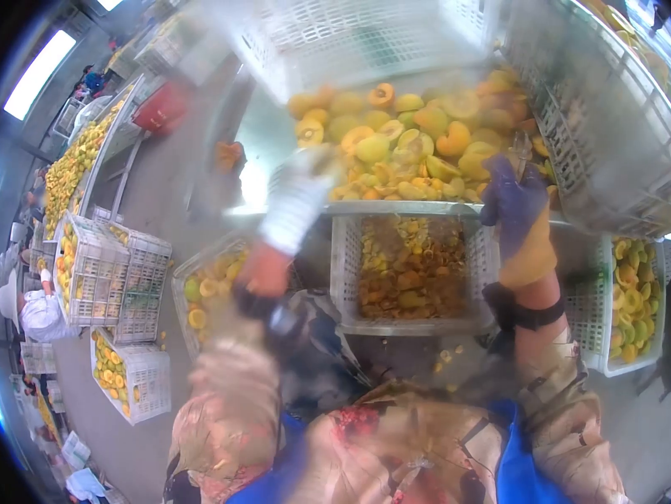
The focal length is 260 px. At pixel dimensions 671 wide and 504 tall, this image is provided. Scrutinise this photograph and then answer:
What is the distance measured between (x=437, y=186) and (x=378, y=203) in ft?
0.30

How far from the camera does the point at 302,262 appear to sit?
849 millimetres

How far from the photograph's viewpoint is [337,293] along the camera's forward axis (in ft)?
1.77

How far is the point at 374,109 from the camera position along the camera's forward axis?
447 mm

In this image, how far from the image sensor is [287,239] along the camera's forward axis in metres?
0.27

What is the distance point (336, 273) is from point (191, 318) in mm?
479

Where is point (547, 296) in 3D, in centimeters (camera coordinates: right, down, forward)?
(23.6, 4.9, 21.3)

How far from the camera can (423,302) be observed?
28.30 inches

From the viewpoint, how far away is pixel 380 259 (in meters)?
0.76

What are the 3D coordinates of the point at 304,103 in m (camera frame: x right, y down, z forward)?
(-0.073, -0.319, 0.489)

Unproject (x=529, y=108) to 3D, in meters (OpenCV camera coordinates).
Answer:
(0.373, -0.292, 0.338)

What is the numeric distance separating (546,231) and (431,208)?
17.3cm

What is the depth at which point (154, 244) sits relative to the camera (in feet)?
3.22

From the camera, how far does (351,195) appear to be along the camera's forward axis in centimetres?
40.2

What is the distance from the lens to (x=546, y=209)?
0.21 m
